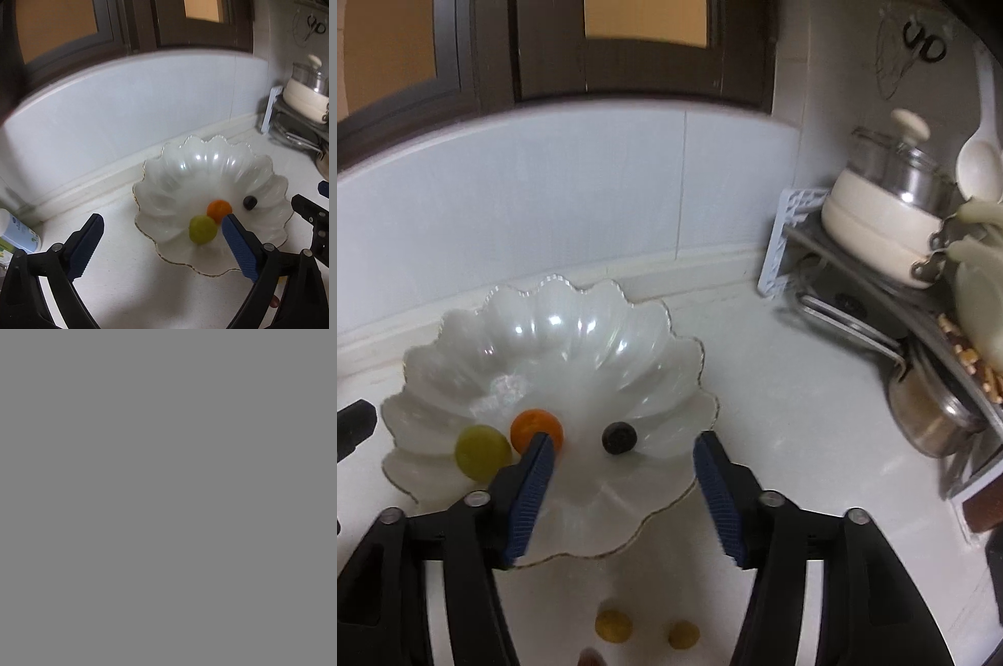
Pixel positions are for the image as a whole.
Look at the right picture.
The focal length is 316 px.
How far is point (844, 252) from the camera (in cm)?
27.3
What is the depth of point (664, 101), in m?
0.29
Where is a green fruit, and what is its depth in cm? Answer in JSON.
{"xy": [481, 452], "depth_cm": 21.9}
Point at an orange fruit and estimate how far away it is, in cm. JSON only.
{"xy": [534, 423], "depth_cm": 24.2}
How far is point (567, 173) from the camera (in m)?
0.29
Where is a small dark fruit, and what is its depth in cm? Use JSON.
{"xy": [618, 437], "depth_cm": 24.9}
